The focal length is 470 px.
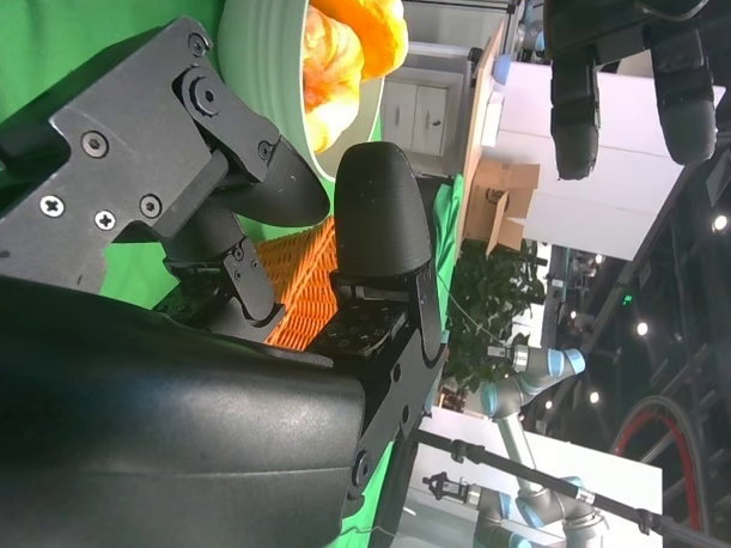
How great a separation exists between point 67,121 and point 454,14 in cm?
234.1

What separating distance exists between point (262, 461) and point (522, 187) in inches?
95.92

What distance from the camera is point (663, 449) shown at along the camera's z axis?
429.9cm

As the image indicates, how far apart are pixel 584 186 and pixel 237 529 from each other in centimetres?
266.7

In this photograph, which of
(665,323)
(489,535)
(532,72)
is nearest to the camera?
(489,535)

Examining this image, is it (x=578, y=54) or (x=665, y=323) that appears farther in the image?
(x=665, y=323)

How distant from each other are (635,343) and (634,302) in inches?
17.70

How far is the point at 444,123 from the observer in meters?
2.076

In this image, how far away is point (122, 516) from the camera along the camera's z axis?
66 mm

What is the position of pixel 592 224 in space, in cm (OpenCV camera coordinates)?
(125.8, -27.5, 255.1)

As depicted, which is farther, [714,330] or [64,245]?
[714,330]

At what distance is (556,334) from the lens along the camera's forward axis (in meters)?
5.568

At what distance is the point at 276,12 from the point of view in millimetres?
290

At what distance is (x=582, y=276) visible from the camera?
213.75 inches

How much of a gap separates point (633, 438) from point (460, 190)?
14.742 ft

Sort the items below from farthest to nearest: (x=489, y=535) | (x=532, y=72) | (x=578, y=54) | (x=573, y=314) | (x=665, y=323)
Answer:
(x=573, y=314)
(x=665, y=323)
(x=532, y=72)
(x=489, y=535)
(x=578, y=54)

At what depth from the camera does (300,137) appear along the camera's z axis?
32.0 centimetres

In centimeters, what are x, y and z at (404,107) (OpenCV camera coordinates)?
(17.6, -74.3, 206.8)

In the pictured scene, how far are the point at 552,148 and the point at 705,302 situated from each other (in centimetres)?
275.3

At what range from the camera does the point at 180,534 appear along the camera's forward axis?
0.073 metres

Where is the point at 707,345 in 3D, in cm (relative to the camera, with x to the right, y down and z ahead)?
(289.2, 60.2, 385.7)

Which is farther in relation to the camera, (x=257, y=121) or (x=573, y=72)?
(x=573, y=72)

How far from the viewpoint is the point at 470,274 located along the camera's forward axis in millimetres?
4274
